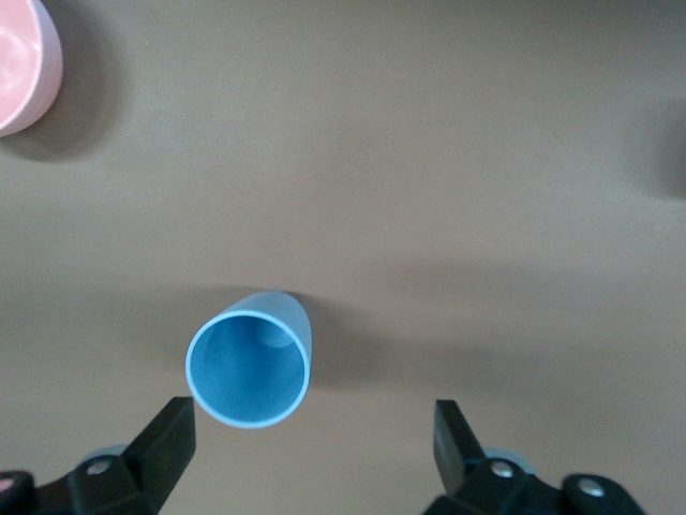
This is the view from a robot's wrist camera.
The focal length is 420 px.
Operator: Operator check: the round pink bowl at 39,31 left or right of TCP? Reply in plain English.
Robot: The round pink bowl at 39,31 lies to the gripper's left.
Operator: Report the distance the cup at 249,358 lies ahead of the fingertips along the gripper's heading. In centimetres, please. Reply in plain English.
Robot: Looking down the gripper's axis, the fingertips are behind the cup at 249,358 by 17 centimetres.
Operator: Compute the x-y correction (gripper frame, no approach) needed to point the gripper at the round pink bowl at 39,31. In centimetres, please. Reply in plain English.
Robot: The sideways and vertical offset from the gripper's axis to the round pink bowl at 39,31 is 19 centimetres left and 20 centimetres up.
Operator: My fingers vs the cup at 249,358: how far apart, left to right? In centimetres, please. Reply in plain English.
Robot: Measured sideways from the fingers, the position of the cup at 249,358 is 7 centimetres left.
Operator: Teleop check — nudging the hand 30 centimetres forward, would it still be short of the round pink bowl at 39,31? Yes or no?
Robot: No.
